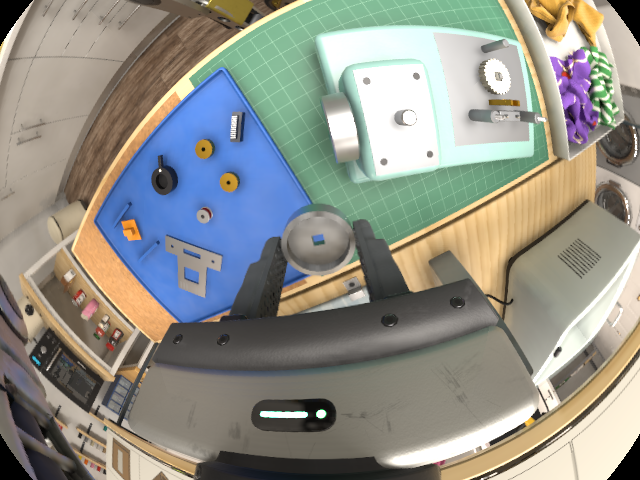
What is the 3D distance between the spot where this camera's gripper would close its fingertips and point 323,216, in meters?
0.02

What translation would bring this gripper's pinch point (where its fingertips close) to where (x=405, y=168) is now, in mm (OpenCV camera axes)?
(69, -57, 11)

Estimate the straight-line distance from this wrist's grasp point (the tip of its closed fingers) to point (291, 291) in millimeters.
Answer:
225

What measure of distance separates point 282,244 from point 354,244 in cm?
4.6

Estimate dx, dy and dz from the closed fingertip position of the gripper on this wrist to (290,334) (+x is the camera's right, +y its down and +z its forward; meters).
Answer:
(-0.008, 0.026, -0.093)

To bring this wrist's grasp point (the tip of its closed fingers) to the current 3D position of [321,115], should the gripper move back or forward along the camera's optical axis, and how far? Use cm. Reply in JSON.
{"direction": "forward", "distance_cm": 7.8}

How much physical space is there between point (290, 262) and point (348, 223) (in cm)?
4.7

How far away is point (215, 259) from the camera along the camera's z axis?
318 millimetres

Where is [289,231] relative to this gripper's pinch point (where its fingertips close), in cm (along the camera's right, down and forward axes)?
(-1.8, -0.6, -1.3)

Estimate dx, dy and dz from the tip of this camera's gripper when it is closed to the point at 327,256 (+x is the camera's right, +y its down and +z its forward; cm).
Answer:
(0.6, 1.1, 0.5)

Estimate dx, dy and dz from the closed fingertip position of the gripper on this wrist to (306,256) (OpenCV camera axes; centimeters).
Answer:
(-0.9, 1.1, 0.5)

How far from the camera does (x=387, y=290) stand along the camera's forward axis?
8.3cm

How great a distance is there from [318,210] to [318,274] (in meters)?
0.05

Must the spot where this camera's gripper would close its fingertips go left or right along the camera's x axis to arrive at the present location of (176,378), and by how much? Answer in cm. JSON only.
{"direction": "left", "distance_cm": 4.2}

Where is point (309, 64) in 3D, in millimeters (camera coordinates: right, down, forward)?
(-12, -198, 200)

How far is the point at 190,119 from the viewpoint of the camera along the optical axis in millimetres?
222

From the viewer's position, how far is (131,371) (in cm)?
88.2

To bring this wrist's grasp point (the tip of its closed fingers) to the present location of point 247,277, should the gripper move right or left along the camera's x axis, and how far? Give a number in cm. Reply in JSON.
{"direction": "left", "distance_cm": 3.7}

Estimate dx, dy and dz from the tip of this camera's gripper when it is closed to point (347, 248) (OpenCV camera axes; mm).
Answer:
(19, 5, -1)

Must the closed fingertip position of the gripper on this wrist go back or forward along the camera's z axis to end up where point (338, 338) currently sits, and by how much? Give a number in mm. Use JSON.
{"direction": "back", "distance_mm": 97}
